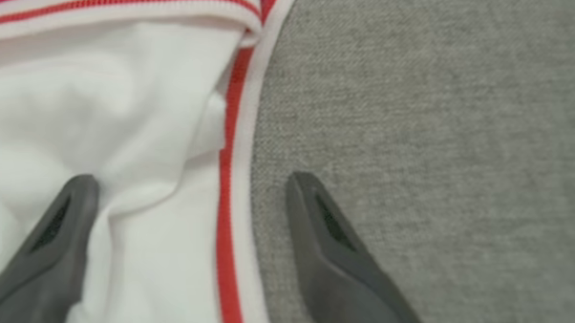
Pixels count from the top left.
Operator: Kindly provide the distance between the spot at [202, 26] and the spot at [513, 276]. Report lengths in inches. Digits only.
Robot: 2.8
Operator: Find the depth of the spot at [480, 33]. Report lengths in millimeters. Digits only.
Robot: 115
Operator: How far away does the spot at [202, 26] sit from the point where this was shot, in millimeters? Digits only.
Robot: 93
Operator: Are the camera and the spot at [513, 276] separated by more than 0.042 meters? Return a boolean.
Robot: true
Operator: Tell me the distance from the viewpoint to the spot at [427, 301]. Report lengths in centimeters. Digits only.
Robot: 8.7
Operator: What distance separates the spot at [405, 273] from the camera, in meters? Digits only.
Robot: 0.089
